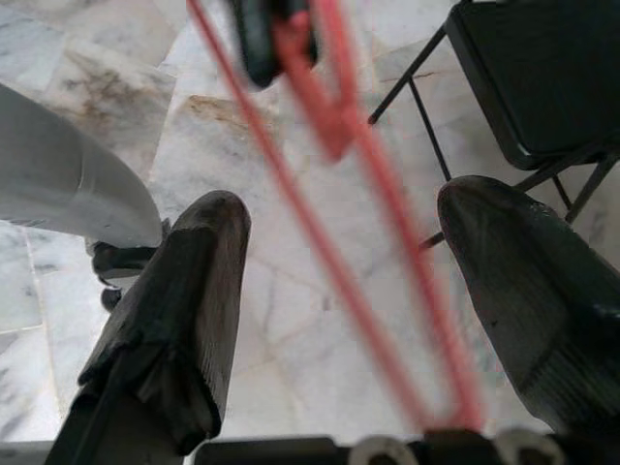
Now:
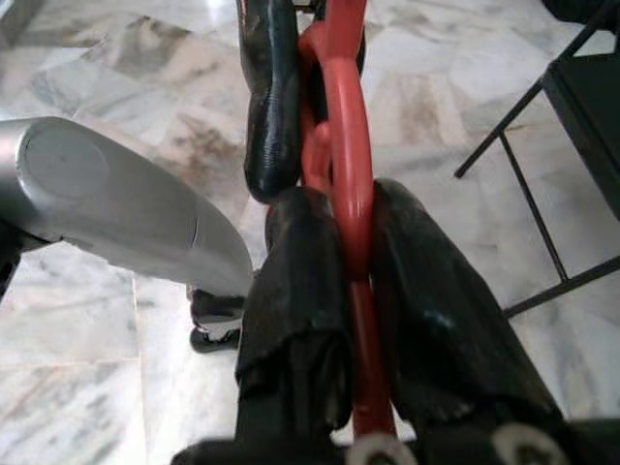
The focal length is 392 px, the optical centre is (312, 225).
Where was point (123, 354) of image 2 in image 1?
[23, 322]
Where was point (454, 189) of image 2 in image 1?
[368, 134]
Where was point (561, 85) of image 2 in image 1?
[462, 31]
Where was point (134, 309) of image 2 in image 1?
[31, 273]
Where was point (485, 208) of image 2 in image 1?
[397, 154]
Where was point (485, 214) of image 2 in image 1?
[397, 159]
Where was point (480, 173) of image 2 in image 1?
[391, 119]
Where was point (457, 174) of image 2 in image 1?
[371, 120]
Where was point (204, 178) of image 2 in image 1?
[104, 127]
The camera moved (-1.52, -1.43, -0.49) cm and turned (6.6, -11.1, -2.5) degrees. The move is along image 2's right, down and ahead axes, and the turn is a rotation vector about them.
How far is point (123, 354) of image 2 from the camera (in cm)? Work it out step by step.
In image 1: (23, 322)
Lens distortion: small
With the camera's turn undone = (23, 322) rotated by (-6.6, 11.1, 2.5) degrees = (116, 347)
Shift in x = 116 - 123 = -7 px, too small to triangulate
Estimated depth: about 81.6 cm
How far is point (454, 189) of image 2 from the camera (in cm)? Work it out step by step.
In image 1: (368, 134)
Lens distortion: small
With the camera's turn undone = (368, 134) rotated by (-6.6, 11.1, 2.5) degrees = (450, 182)
Shift in y = 182 - 189 = -7 px, too small to triangulate
Estimated depth: about 106.2 cm
